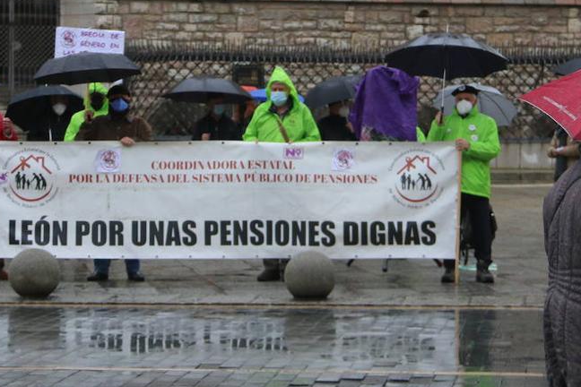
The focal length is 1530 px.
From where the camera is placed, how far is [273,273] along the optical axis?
14.6 m

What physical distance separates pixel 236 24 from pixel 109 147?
1571 cm

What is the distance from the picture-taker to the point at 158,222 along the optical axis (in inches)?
568

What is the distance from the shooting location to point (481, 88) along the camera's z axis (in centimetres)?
1671

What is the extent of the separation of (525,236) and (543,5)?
514 inches

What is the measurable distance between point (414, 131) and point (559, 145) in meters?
3.03

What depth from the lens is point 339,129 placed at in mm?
15692

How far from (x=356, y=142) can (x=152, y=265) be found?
2888mm

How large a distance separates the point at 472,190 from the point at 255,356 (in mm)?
4550

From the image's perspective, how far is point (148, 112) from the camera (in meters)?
26.6

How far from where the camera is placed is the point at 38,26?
3011 centimetres

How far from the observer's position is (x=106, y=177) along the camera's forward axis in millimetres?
14437

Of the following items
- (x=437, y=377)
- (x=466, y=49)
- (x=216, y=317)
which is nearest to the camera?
(x=437, y=377)

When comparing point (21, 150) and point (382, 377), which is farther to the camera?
point (21, 150)

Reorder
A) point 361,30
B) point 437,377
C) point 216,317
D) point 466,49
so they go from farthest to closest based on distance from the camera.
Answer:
point 361,30 > point 466,49 > point 216,317 > point 437,377

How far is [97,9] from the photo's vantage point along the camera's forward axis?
29506mm

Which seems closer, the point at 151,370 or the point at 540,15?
the point at 151,370

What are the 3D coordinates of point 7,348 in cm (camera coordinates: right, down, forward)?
(-197, 108, 1067)

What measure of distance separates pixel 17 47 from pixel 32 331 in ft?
63.3

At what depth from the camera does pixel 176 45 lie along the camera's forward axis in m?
29.4

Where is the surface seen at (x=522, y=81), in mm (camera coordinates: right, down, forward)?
(4316, -2095, 28420)

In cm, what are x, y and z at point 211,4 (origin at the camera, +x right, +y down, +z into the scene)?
(-155, -370, 2978)

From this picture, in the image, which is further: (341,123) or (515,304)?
(341,123)
